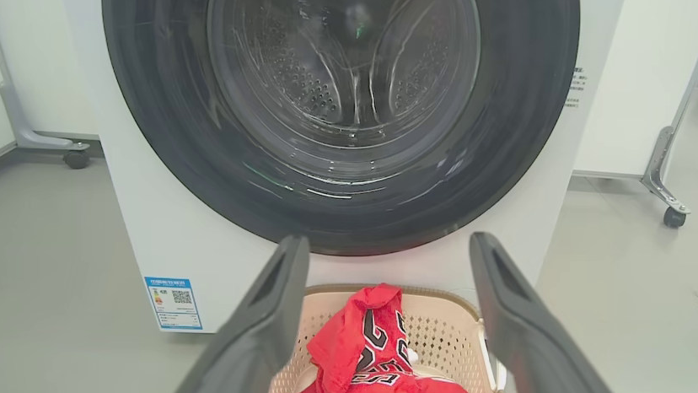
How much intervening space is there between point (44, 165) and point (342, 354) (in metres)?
1.02

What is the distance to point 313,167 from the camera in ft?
1.68

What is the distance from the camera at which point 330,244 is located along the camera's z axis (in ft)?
1.68

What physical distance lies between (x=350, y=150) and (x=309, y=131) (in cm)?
5.4

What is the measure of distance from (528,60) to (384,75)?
0.16 metres

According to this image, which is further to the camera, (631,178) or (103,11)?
(631,178)

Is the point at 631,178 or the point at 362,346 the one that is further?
the point at 631,178

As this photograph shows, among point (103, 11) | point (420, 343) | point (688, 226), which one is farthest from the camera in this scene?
point (688, 226)

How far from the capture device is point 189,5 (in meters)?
0.42

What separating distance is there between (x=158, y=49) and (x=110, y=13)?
0.159 feet

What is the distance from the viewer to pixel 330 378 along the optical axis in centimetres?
45.0

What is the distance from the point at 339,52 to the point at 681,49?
0.91 m

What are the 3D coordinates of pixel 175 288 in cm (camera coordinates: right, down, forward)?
(-23.8, 12.8, 58.6)

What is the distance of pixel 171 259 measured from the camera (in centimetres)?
56.1

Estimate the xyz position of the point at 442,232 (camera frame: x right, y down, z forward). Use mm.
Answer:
(112, 43, 485)

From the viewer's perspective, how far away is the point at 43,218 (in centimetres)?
88.7

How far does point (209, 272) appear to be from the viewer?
574 millimetres

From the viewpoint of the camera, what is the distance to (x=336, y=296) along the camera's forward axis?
544mm

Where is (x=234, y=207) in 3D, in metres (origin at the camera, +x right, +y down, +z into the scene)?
(-0.134, 0.014, 0.501)

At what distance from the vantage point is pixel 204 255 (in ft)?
1.83

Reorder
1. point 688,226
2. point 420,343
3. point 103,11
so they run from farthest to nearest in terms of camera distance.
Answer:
point 688,226
point 420,343
point 103,11

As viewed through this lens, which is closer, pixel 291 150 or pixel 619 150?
pixel 291 150

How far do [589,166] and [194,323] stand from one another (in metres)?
1.02
